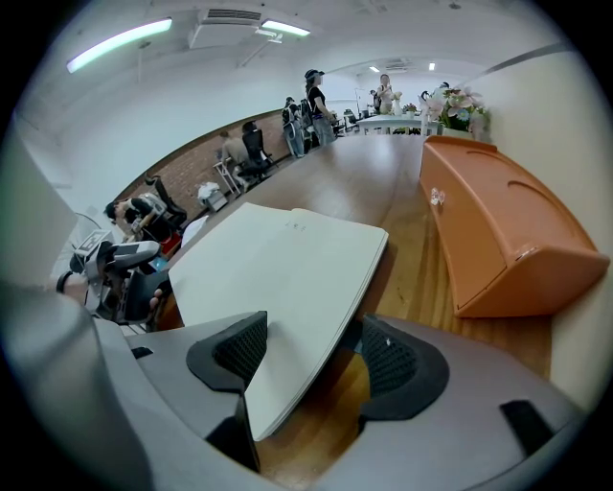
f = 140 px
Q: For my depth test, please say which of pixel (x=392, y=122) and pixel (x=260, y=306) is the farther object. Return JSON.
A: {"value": "pixel (x=392, y=122)"}
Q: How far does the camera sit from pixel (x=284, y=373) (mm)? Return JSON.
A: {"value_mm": 78}
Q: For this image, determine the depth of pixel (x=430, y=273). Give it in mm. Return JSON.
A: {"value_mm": 108}
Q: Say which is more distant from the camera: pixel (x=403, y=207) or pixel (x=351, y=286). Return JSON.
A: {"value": "pixel (x=403, y=207)"}
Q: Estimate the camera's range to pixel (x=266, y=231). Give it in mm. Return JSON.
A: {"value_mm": 190}
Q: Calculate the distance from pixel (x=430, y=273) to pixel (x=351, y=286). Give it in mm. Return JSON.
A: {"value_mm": 76}
